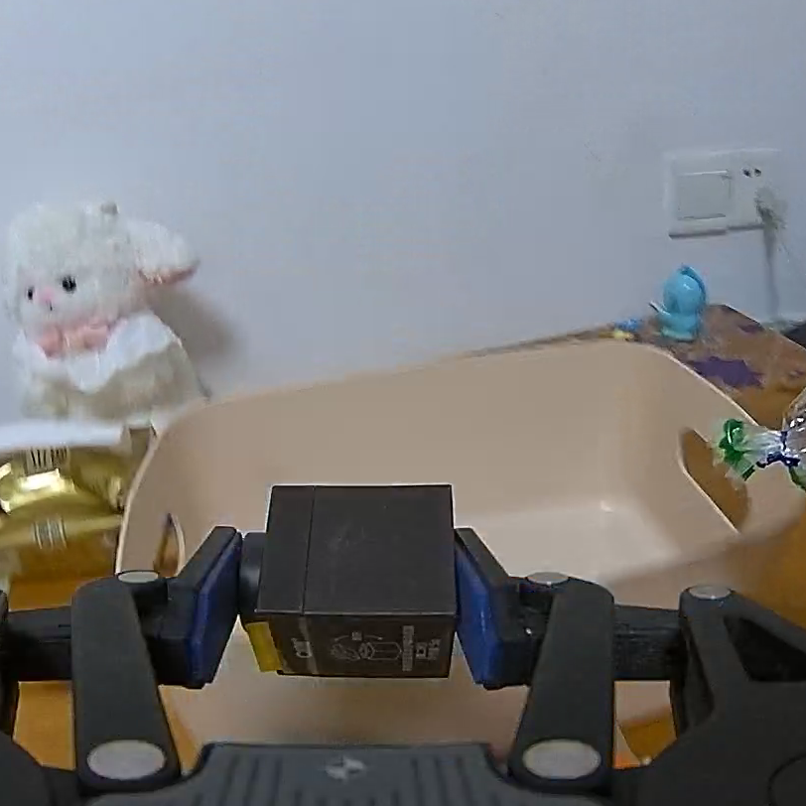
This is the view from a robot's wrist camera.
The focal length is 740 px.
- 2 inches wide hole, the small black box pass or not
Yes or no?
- Yes.
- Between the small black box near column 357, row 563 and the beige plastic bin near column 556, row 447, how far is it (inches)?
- 14 inches.
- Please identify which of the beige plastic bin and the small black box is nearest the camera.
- The small black box.
